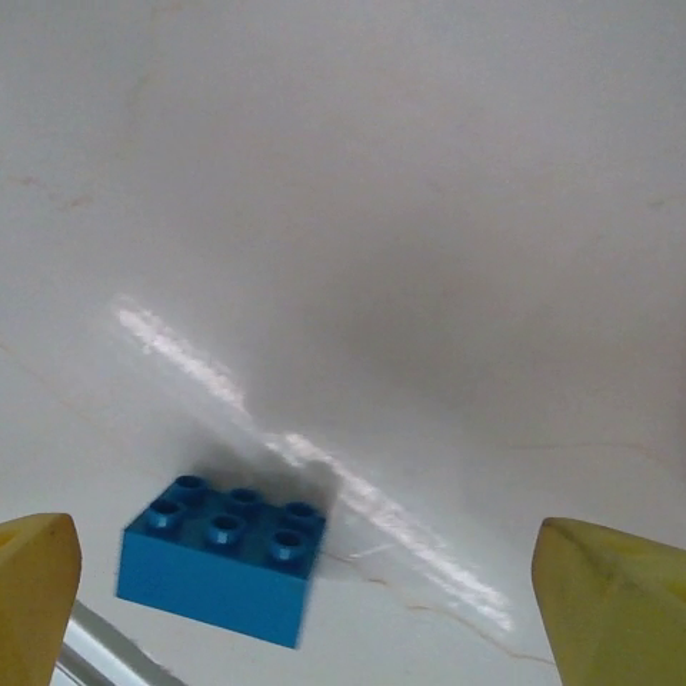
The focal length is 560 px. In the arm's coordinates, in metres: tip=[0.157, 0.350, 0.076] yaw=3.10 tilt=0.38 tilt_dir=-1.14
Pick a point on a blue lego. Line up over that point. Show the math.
Blue lego: at (215, 558)
Spot straight below the gripper: (347, 435)
Error right in the image ≈ -0.028 m
Error up in the image ≈ -0.023 m
Image right, in the arm's axes = (cos(yaw), sin(yaw)) = (cos(3.10), sin(3.10)) = (-0.999, 0.042)
Image up, in the arm's axes = (-sin(yaw), cos(yaw)) = (-0.042, -0.999)
Move = error right · image right + error up · image up = -0.028 · (-0.999, 0.042) + (-0.023) · (-0.042, -0.999) = (0.029, 0.022) m
Target = tip + move = (0.157, 0.350) + (0.029, 0.022) = (0.186, 0.372) m
Length of the move = √(0.029² + 0.022²) = 0.036 m
Already lined up (within 0.02 m)? 0.036 ≥ 0.02, so no
